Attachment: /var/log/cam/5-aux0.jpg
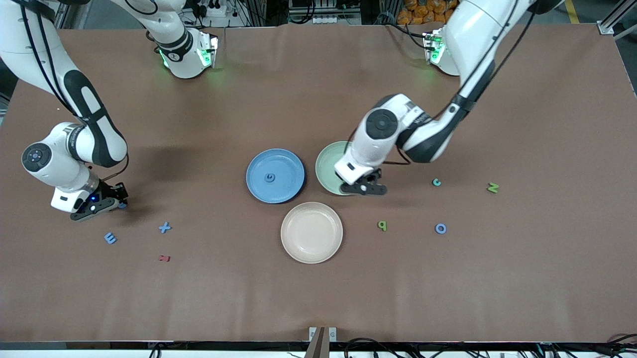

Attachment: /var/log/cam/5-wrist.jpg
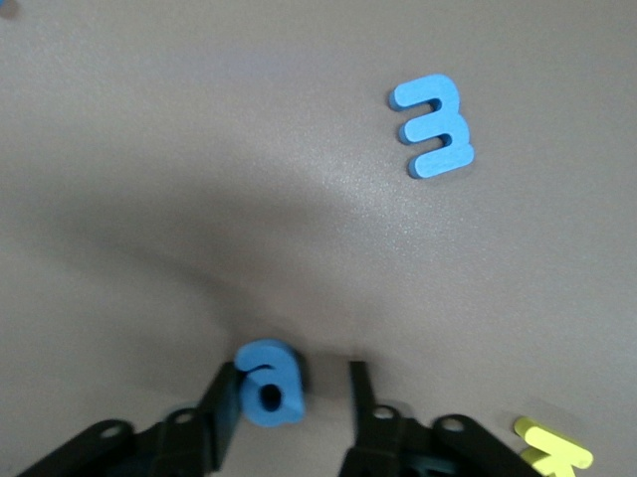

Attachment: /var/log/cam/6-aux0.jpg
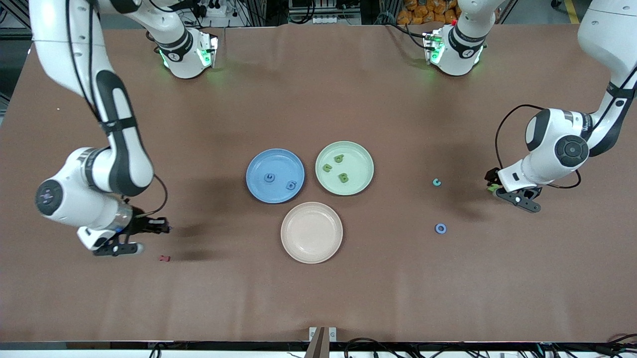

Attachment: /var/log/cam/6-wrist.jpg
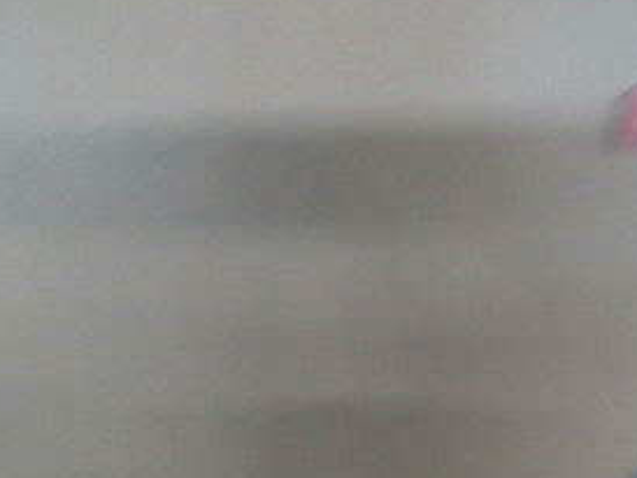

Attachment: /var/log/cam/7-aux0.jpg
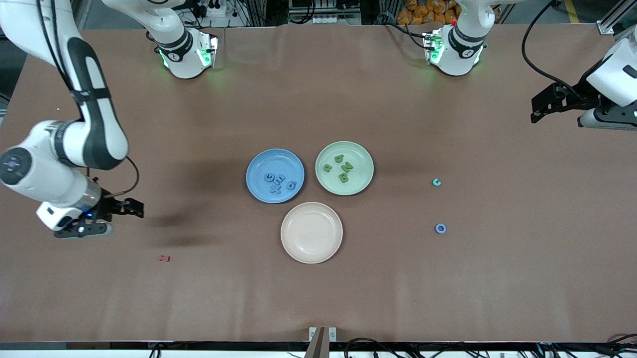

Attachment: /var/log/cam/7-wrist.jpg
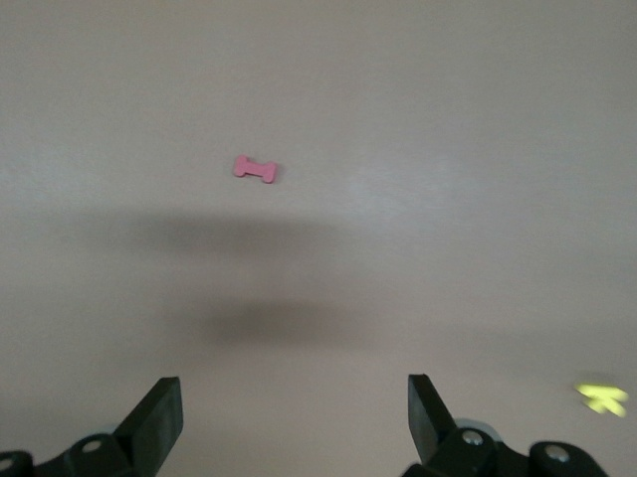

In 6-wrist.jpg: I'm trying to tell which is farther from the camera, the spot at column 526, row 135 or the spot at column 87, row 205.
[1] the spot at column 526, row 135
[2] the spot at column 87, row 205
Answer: 2
